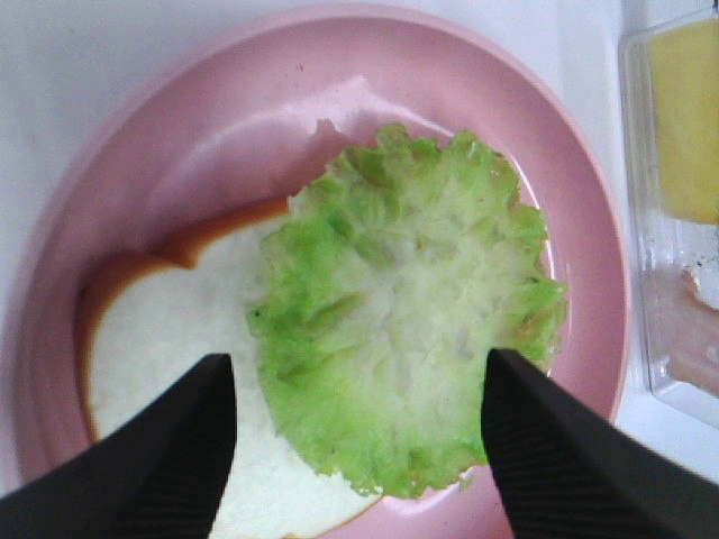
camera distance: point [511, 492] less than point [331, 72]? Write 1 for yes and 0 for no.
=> 1
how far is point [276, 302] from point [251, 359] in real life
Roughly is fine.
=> Approximately 17 millimeters
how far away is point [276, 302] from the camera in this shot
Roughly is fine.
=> Approximately 151 millimeters
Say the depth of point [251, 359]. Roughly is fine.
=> Approximately 152 millimeters
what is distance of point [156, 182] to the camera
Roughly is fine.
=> Approximately 151 millimeters
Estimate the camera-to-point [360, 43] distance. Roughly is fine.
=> Approximately 160 millimeters
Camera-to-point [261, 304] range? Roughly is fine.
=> Approximately 150 millimeters
